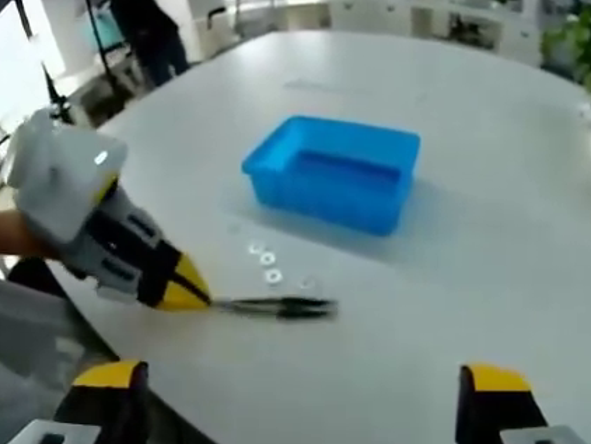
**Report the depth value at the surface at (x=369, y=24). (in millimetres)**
2124 millimetres

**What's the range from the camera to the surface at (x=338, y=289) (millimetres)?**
255 millimetres

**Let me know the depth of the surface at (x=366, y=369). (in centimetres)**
20.2 centimetres

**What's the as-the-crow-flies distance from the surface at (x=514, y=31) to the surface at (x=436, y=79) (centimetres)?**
218.9 centimetres

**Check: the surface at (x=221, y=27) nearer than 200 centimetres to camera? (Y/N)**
N

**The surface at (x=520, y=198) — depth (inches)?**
11.5 inches

